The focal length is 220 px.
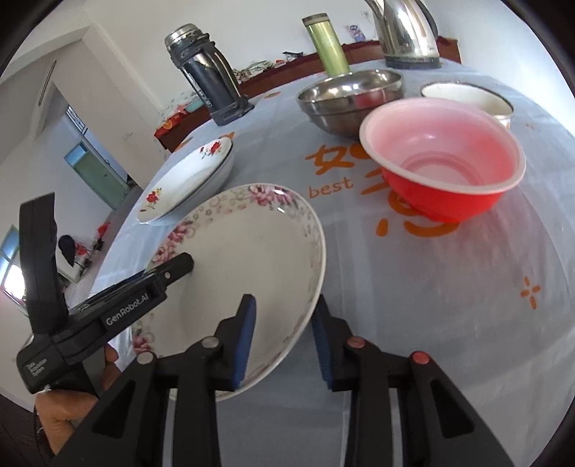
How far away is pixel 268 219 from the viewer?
0.17m

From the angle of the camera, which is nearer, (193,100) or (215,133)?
(215,133)

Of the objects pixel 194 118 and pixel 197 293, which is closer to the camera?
pixel 197 293

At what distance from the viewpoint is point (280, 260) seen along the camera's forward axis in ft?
0.50

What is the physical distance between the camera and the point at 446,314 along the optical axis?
8.7 centimetres

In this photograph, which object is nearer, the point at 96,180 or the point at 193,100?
the point at 193,100

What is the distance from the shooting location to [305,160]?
228mm

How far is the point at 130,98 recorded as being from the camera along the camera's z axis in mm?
2048

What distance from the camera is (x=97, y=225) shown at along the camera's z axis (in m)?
3.98

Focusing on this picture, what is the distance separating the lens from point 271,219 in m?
0.17

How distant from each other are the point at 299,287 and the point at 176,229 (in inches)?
5.48

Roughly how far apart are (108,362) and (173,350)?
55mm

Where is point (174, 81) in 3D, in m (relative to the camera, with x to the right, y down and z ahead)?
(-1.349, -2.099, 1.969)

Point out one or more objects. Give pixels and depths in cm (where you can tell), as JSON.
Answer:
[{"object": "red bowl", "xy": [446, 169], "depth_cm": 13.5}, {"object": "steel bowl", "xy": [352, 97], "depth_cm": 15.2}, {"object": "white bowl", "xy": [471, 99]}]

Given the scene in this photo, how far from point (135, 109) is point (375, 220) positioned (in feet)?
11.79

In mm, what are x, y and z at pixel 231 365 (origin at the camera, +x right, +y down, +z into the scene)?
(-17, 42, 67)

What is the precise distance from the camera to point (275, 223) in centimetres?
16.9

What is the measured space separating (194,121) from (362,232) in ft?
8.62
